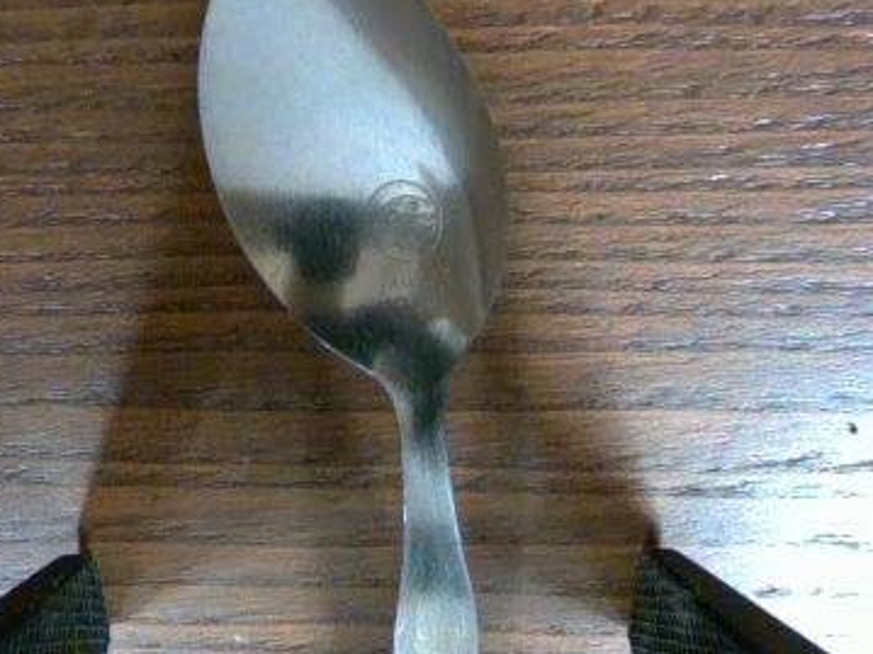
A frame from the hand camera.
1. Before approaching the spoon, how far must I move horizontally and vertically to be lined up? Answer in inches.
It needs 0 inches to the left and 2 inches up.
